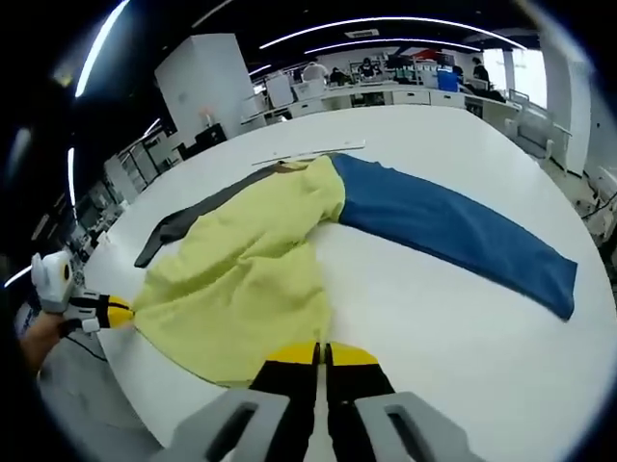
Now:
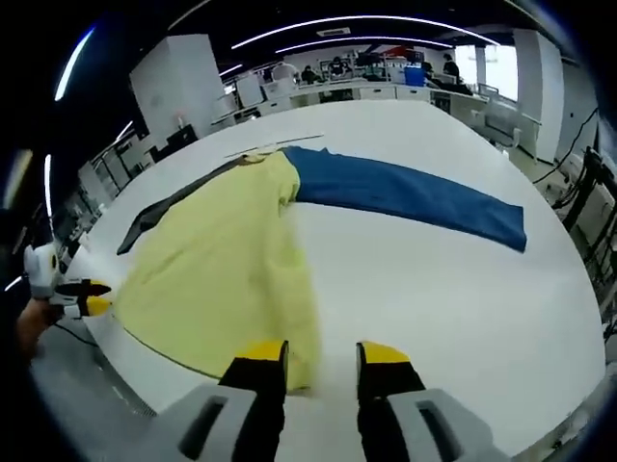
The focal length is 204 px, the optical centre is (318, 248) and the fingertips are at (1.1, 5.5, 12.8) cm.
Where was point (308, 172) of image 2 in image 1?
[356, 186]
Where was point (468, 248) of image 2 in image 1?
[512, 308]
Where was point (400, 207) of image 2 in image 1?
[452, 250]
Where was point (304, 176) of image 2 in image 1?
[350, 190]
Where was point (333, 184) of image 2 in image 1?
[384, 205]
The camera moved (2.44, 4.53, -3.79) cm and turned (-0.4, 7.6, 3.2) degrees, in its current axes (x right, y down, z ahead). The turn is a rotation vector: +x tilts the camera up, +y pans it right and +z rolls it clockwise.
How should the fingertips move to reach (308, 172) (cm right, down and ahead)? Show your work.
Match in image 1: (356, 186)
Lens distortion: too large to triangulate
Depth by eye: about 29.3 cm
Right of the camera: about -1.5 cm
Down from the camera: about -11.5 cm
Offset = (right, down, depth) - fingertips = (-1.5, -11.5, 29.3) - (1.1, 5.5, 12.8) = (-2.6, -17.0, 16.5) cm
If I closed now, would that point be between the fingertips? no
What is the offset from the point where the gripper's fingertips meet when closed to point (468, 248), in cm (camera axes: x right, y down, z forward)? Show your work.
Match in image 1: (512, 308)
Lens distortion: too large to triangulate
Depth by eye: about 16.1 cm
Right of the camera: about 14.7 cm
Down from the camera: about 0.0 cm
Offset = (right, down, depth) - fingertips = (14.7, 0.0, 16.1) - (1.1, 5.5, 12.8) = (13.6, -5.5, 3.3) cm
If I closed now, would that point be between the fingertips? no
